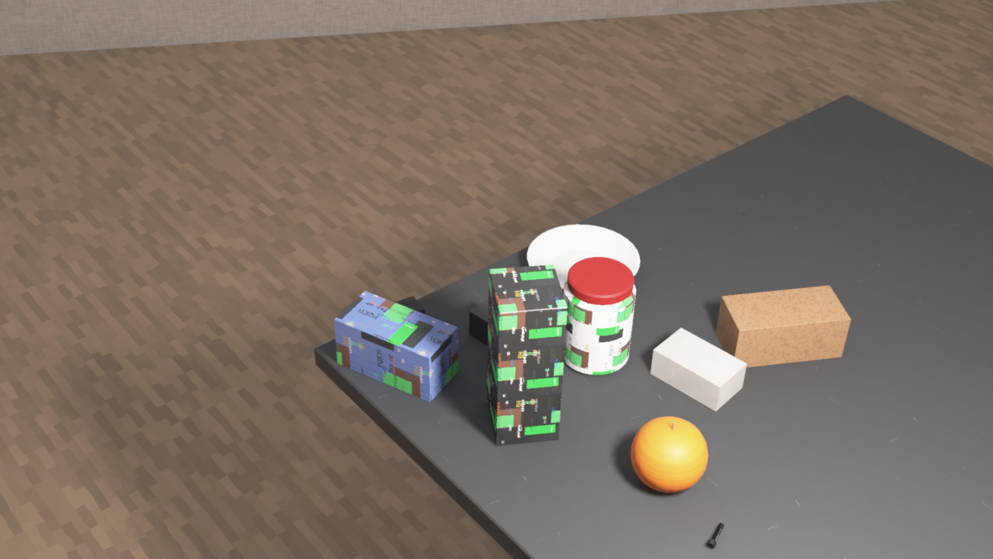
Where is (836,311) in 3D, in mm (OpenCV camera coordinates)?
(408, 39, 1479)

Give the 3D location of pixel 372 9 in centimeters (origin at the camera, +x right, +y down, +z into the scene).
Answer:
(-36.6, -79.7, 363.9)

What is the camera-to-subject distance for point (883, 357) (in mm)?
1508

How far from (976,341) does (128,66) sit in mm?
2648

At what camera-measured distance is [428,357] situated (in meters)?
1.389

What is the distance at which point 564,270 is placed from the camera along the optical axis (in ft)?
5.339

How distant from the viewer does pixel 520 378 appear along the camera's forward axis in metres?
1.319

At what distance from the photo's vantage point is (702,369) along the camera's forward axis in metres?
1.426

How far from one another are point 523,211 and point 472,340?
4.814ft

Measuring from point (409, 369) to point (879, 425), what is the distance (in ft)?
1.782

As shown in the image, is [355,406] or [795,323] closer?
[795,323]

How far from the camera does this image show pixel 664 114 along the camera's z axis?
10.946ft

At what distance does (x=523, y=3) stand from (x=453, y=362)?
2.444 meters

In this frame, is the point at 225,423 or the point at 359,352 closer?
the point at 359,352

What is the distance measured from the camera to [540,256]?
1.635m

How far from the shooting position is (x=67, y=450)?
2.320 metres

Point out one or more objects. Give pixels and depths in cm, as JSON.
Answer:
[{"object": "box", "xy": [396, 345], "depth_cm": 140.6}]
